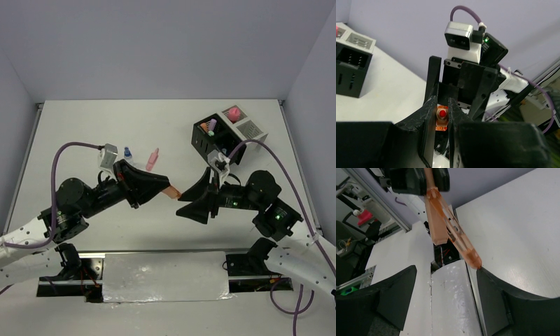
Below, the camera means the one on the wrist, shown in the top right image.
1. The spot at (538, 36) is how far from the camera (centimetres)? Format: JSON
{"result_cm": 58.1}
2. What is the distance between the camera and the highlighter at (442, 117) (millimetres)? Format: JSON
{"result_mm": 136}
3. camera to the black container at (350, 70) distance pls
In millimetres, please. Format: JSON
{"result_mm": 403}
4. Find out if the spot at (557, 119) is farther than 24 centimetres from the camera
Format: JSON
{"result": true}
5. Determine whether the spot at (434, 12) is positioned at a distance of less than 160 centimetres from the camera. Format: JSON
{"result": true}
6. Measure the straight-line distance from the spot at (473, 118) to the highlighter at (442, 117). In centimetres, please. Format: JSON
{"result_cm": 10.1}
